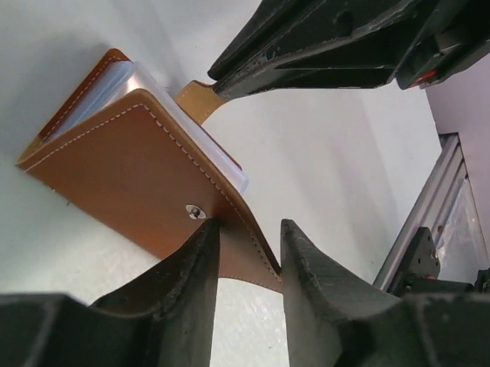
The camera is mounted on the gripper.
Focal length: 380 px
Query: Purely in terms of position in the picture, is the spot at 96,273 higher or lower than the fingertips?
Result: lower
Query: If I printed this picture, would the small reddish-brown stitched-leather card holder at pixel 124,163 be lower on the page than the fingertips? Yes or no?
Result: no
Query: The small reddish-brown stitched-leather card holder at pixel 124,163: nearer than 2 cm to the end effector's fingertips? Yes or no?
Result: no
